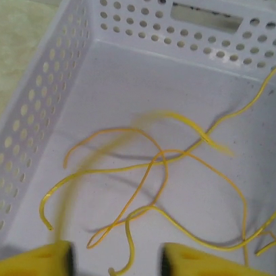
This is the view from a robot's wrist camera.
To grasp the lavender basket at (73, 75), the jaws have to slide left.
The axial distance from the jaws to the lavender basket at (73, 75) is 23.0cm.
